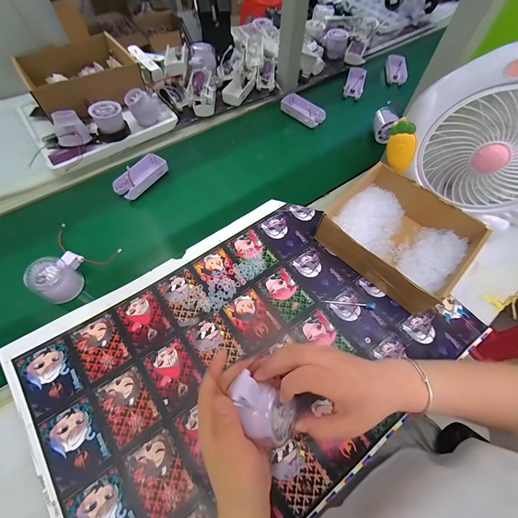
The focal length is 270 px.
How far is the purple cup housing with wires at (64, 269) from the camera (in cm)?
44.1
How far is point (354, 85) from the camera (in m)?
0.69
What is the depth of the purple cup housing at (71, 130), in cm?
52.2
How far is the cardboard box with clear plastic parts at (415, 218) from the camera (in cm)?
45.9
